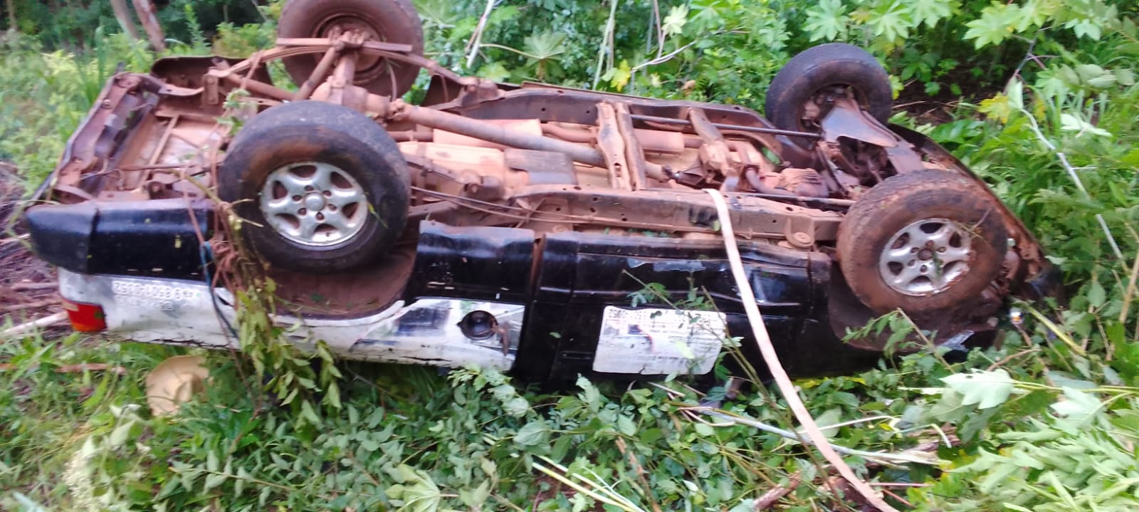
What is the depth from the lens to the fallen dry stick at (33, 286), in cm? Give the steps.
Edge pixels: (9, 287), (58, 285)
Actual span parallel to the image plane ≈ 26.3 cm
Span in the image = √((58 - 9)² + (287 - 285)²) = 49 px
Focal length ≈ 760 px
Distance from the camera = focal length × actual span / span in the image = 760 × 26.3 / 49 = 407.9 cm
